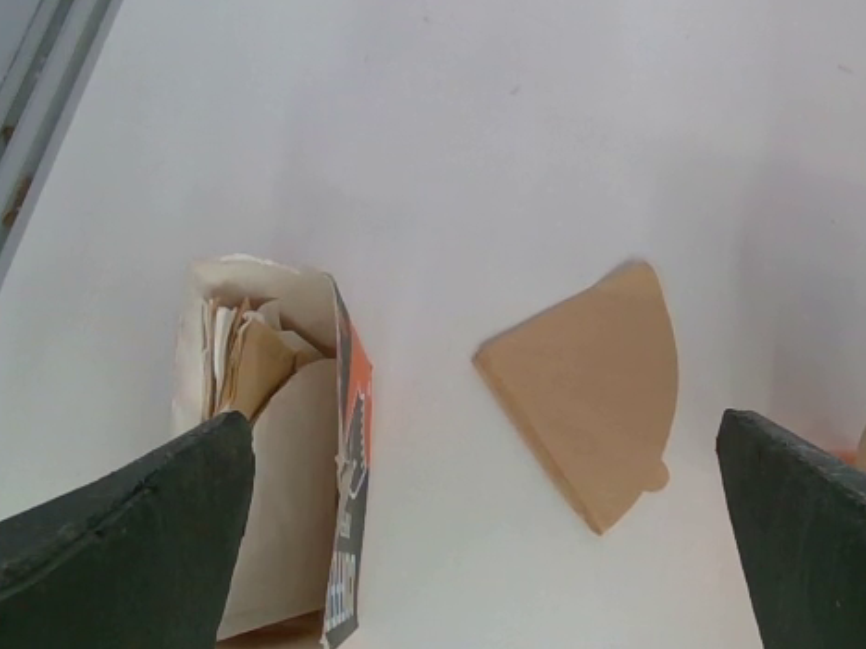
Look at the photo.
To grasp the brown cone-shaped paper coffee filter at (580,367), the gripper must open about 9.9 centimetres.
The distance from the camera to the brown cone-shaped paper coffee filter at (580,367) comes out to 43.2 centimetres.
